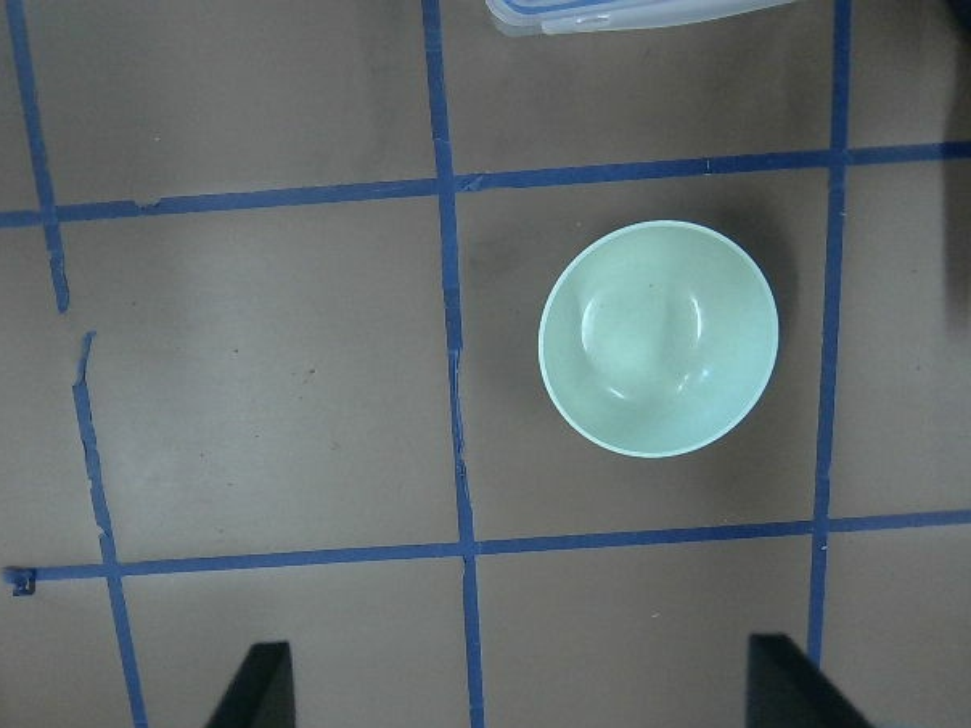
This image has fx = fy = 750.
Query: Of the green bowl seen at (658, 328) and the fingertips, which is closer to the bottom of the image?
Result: the fingertips
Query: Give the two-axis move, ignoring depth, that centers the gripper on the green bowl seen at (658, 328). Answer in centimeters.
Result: 11.2 cm to the right, 5.9 cm up
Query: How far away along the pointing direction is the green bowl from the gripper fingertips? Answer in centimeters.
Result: 32.0 cm
